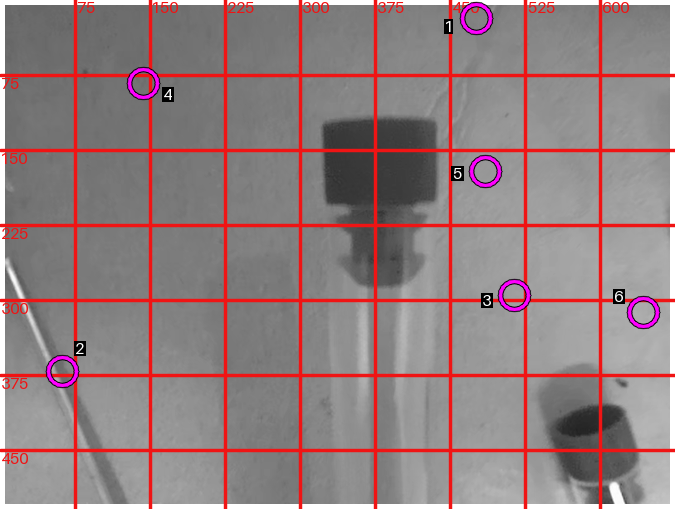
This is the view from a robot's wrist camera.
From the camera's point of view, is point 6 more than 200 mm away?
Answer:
no
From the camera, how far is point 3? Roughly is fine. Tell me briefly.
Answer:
Along the camera's viewing axis, point 3 is 119 mm out.
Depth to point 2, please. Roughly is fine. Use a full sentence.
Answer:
From where the picture was taken, point 2 is about 120 mm away.
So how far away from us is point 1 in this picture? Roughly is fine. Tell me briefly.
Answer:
Point 1 appears at a camera distance of 118 mm.
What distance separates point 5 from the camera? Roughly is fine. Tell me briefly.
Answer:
The picture puts point 5 at a depth of 118 mm.
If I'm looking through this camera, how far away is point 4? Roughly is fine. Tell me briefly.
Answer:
Looking through the camera, point 4 is about 119 mm away.
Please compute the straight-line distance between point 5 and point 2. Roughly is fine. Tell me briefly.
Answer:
Point 5 and point 2 sit about 96 mm from each other.
